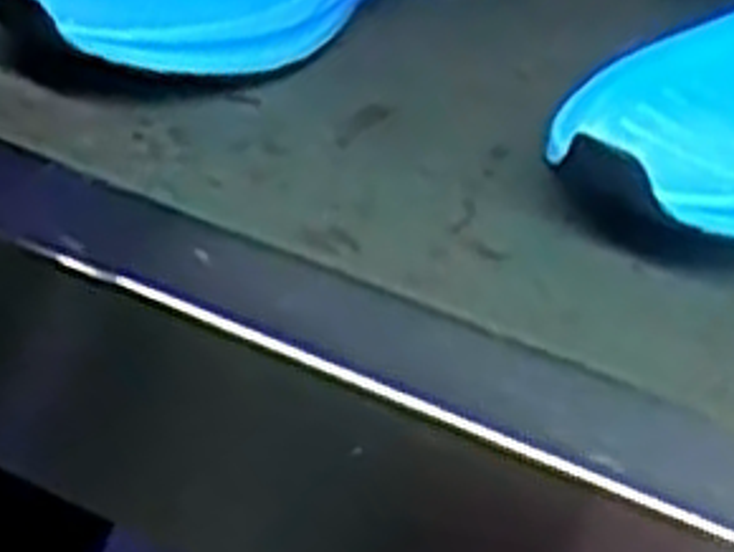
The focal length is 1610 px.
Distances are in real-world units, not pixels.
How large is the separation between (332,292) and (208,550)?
1.591 ft

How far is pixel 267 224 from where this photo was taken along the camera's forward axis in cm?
49.2

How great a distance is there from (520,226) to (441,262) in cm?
3.6

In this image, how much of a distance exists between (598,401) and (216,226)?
0.133 metres

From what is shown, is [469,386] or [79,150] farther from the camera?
[79,150]

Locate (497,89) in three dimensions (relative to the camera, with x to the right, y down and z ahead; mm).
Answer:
(46, -66, 570)

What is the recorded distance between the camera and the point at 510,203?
0.512m

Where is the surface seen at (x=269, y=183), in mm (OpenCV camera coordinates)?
(-31, -29, 512)

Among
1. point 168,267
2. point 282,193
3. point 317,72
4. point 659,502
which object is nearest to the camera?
point 659,502

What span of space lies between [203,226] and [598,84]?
0.474 feet

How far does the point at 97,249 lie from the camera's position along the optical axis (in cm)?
46.3

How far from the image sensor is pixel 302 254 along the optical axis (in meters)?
0.474

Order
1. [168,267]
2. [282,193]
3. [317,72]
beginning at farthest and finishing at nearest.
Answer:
[317,72] > [282,193] > [168,267]

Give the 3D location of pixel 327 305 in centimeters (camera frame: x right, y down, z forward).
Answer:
(-1.1, 0.8, 45.3)

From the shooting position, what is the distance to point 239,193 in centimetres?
50.9

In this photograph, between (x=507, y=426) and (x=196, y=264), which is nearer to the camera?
(x=507, y=426)

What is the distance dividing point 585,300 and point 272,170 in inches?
4.53

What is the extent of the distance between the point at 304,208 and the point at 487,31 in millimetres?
145

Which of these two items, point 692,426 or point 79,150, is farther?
point 79,150

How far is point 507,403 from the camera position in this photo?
1.354ft

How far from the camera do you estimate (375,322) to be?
0.446 m

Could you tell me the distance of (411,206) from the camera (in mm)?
503

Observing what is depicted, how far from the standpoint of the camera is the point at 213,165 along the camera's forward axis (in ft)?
1.713
